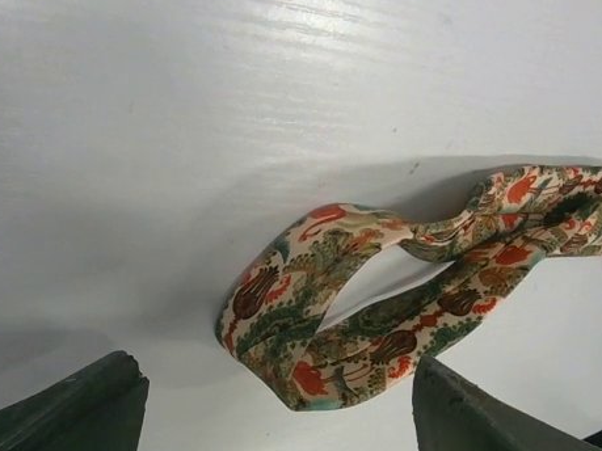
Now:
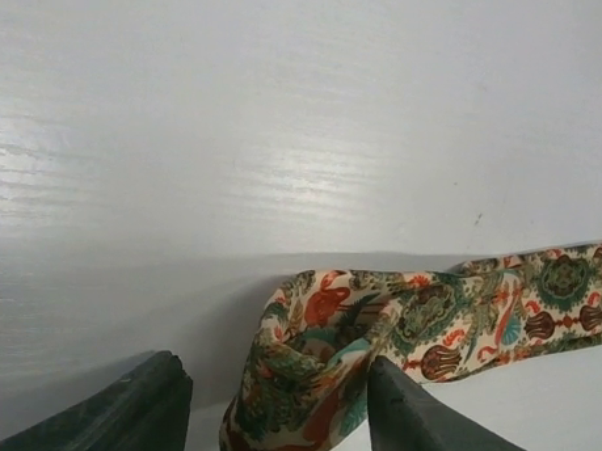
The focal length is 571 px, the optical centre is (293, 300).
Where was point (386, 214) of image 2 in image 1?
[315, 156]
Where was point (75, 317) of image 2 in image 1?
out of view
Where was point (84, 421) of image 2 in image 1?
on the gripper
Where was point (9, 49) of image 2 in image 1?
out of view
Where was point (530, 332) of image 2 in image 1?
moved
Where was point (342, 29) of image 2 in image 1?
out of view
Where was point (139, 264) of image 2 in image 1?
[25, 208]
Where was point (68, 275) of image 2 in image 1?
out of view
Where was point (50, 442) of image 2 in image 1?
on the gripper
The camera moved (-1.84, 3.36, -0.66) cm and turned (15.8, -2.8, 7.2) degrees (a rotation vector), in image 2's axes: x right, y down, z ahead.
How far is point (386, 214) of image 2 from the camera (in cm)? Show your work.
In image 1: (315, 156)
Lens distortion: small
Corrected for the turn = (315, 156) rotated by (-15.8, 2.8, -7.2) degrees = (334, 313)
Parallax in y = 313 - 214 = 99 px
Pixels from centre = 313 - 300 = 13 px
Depth = (focal length × move down - pixels from centre × move ahead) / parallax = (571 × 3.36 - 13 × (-0.66)) / 99 = (1918.56 - (-8.58)) / 99 = 1927.14 / 99 = 19.5 cm
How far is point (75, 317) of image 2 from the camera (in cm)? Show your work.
In image 1: out of view, so can't triangulate
Depth ≈ 13.9 cm
